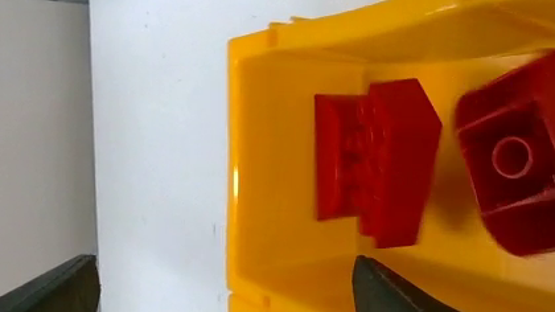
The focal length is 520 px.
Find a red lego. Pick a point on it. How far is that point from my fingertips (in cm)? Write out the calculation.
Where the fingertips would meet: at (223, 269), depth: about 14.9 cm
Red lego: at (378, 136), depth: about 21.7 cm
Ahead = object depth - fingertip depth = 21.7 - 14.9 = 6.8 cm
Right of the fingertips: about 6.2 cm
Down from the fingertips: about -4.7 cm
Straight-line distance = sqrt(ahead^2 + right^2 + down^2) = sqrt(6.8^2 + 6.2^2 + (-4.7)^2) = 10.3 cm
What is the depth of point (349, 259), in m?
0.260
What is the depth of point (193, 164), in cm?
43.5
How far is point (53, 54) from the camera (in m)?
0.669
